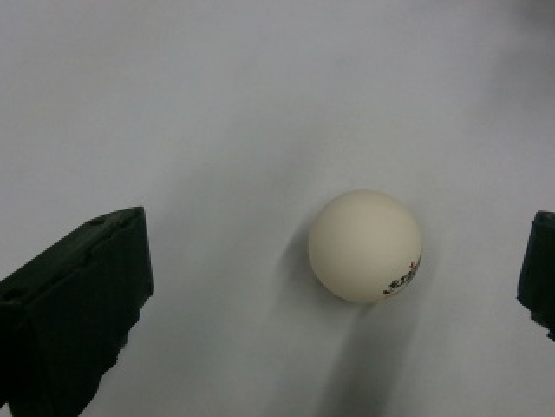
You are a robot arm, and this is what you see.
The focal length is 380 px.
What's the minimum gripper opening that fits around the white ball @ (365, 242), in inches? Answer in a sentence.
In reality, the white ball @ (365, 242) is 1.5 inches wide.
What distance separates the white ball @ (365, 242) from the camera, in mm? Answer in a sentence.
The white ball @ (365, 242) is at a depth of 119 millimeters.
